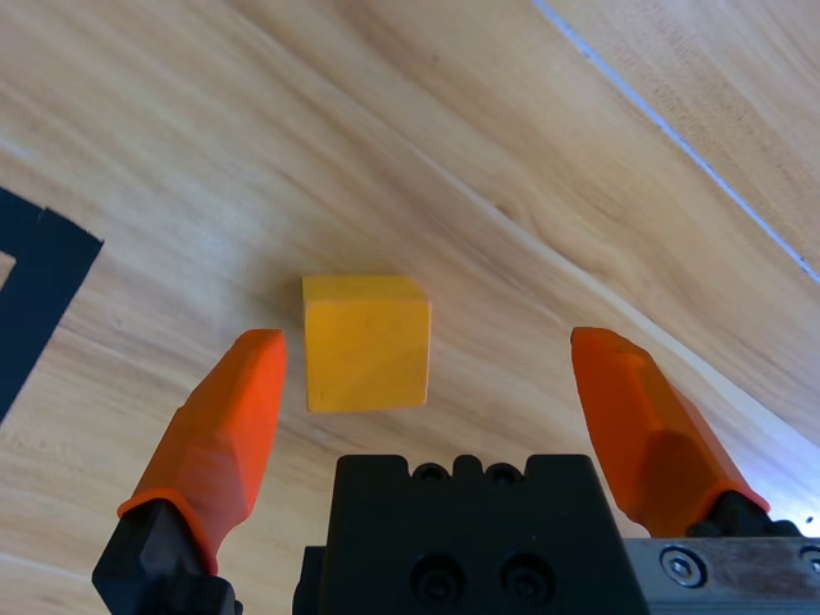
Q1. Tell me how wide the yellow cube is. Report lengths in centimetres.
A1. 4.0

